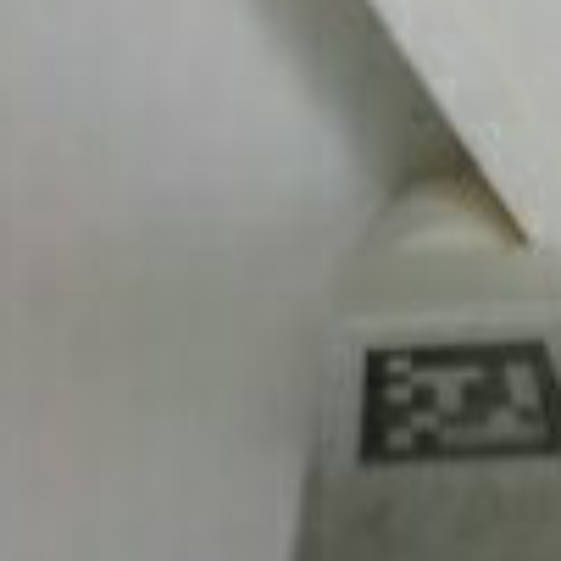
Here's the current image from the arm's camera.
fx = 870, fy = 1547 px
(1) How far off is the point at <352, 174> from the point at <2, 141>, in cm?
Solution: 5.7 cm
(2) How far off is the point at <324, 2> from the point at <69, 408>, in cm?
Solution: 5.8 cm
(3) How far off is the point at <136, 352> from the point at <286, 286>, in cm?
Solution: 2.6 cm
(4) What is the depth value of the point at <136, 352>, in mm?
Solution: 151 mm
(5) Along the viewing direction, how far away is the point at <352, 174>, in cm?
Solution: 14.1 cm
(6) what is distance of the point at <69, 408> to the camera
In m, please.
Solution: 0.155 m
